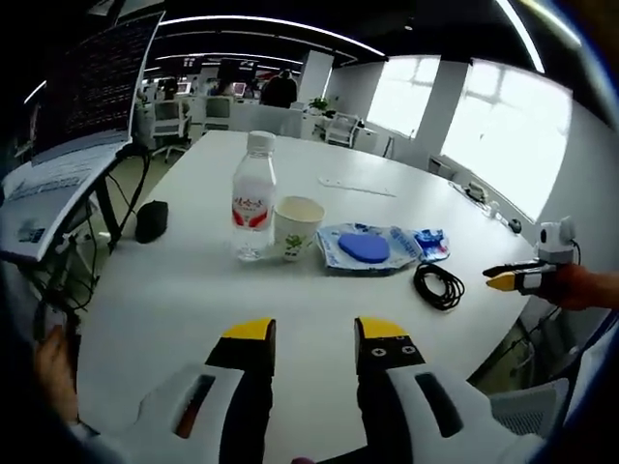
For the surface at [152, 188] and the surface at [244, 81], which is farther from the camera? The surface at [244, 81].
Judging from the image, how far is the surface at [265, 314] from the surface at [383, 267]? In centimeters, please. 20.7 cm.
What's the distance from my viewpoint to the surface at [383, 267]? In centimeters, please. 32.8 cm.
